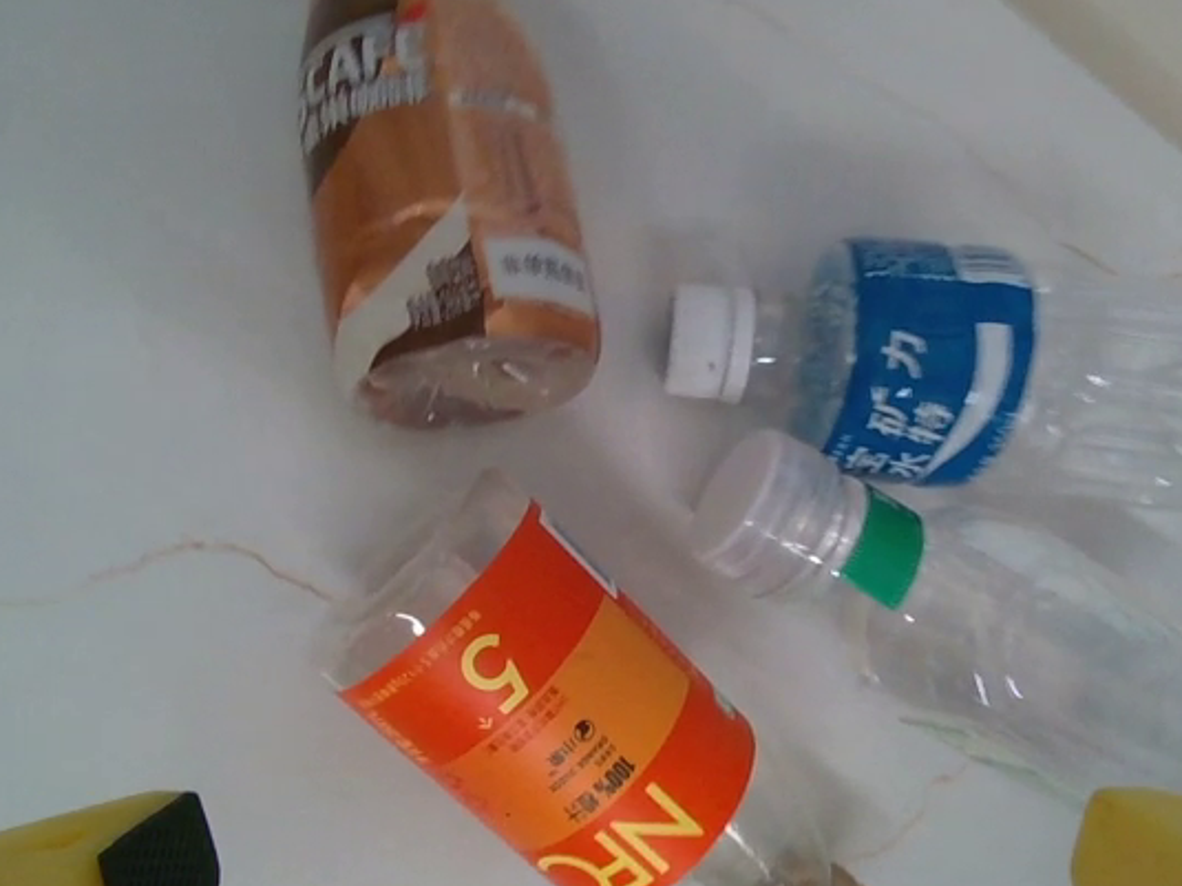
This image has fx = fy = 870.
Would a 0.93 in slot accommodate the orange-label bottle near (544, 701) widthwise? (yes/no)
No
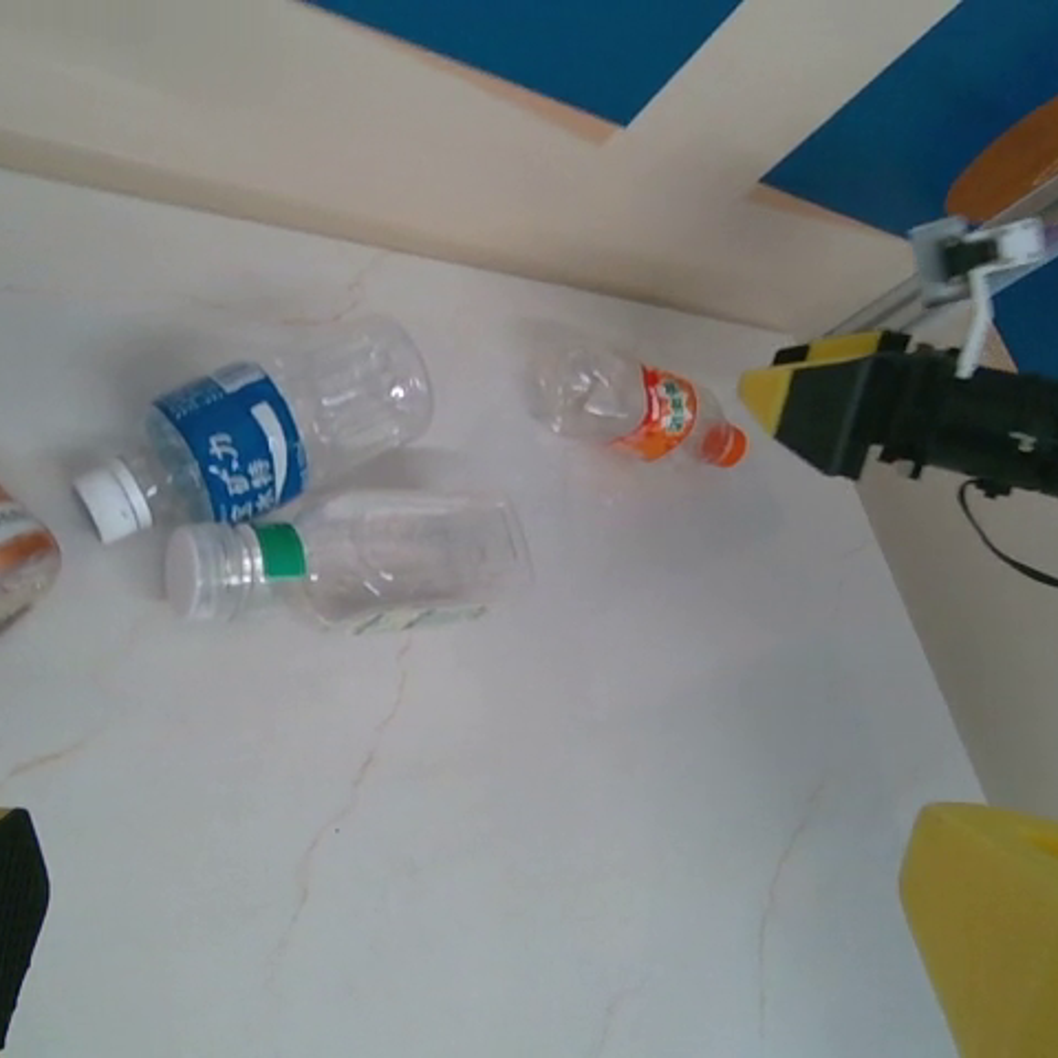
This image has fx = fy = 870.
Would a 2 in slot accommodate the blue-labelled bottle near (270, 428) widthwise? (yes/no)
No
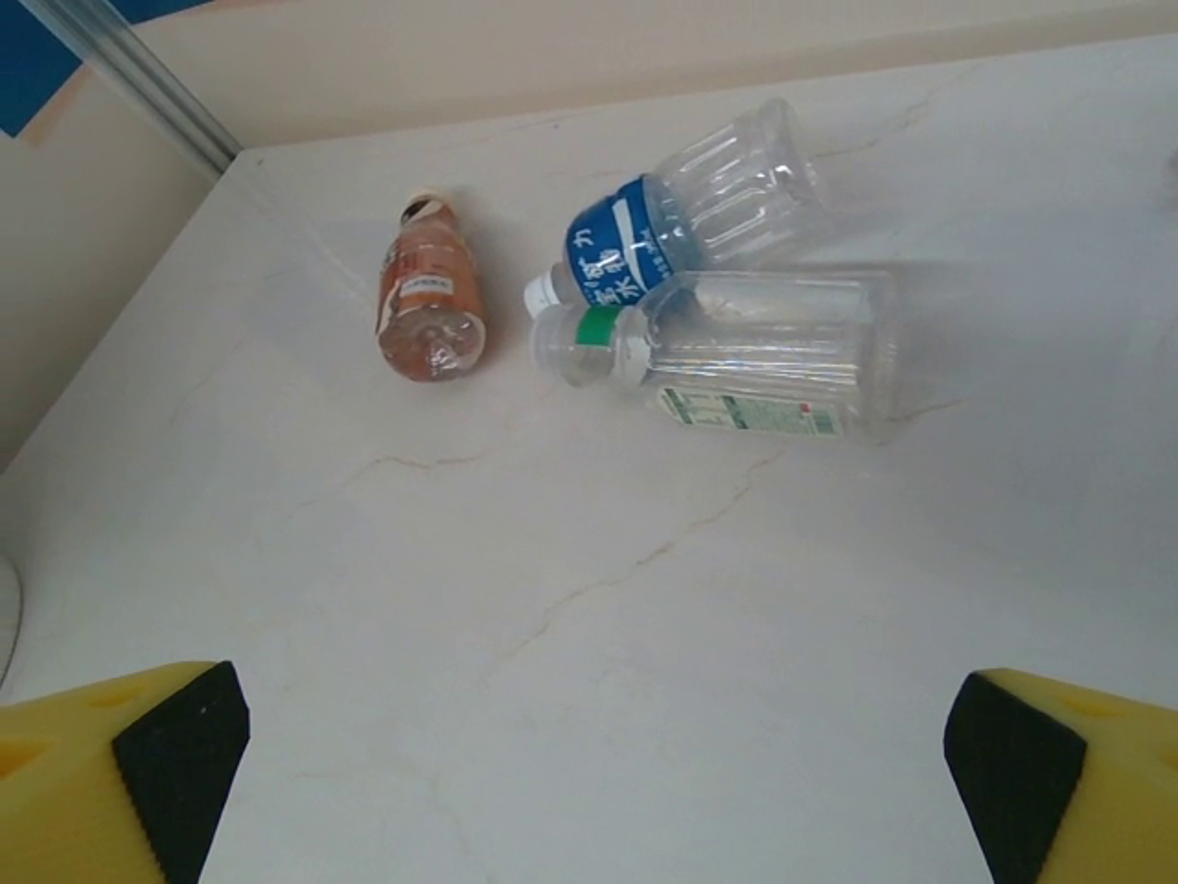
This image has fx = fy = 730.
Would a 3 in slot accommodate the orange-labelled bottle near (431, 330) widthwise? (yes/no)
Yes
